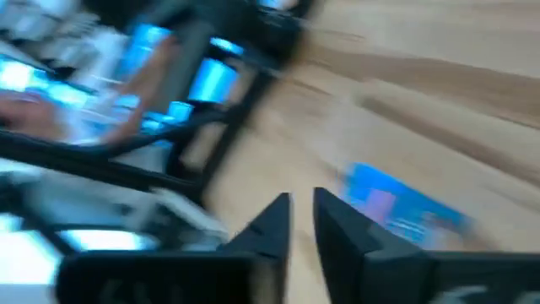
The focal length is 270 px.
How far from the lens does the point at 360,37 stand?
42.6 centimetres

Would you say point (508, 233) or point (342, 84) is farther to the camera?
point (342, 84)

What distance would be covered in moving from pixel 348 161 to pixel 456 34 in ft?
0.640

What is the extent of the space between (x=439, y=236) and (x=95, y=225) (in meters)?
1.253

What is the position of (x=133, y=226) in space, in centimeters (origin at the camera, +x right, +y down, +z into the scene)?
(-54.0, 28.4, 103.5)

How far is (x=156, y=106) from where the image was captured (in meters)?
0.900

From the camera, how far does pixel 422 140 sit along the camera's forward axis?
304mm

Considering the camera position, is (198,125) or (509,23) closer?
(509,23)

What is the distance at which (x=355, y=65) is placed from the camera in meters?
0.415

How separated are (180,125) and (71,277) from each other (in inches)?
20.31

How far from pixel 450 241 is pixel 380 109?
176 millimetres

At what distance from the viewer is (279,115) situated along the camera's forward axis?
0.517 m

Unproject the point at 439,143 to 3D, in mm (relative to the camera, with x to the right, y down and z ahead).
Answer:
(175, -9, 290)

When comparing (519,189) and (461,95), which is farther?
(461,95)

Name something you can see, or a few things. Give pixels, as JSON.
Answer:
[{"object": "box", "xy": [405, 207]}]

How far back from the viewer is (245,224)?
48.5 cm

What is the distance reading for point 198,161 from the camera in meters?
0.664

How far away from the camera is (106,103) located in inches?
48.94
